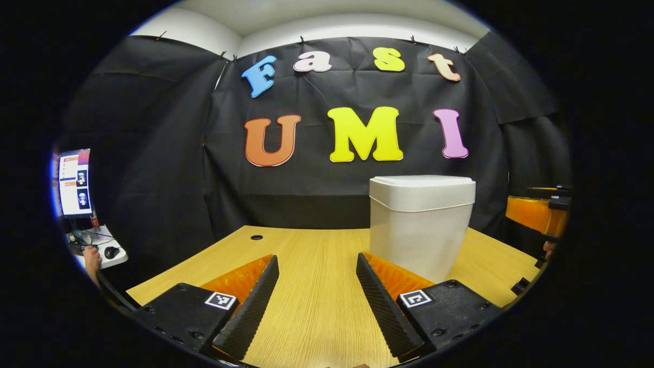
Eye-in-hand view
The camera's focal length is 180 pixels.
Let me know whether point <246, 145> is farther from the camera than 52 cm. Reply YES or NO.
YES
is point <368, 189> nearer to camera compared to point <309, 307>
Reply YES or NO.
NO
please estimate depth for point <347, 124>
74.2 cm
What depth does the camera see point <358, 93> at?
73.8 cm
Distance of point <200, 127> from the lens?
70.2 cm
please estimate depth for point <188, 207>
65.5 cm
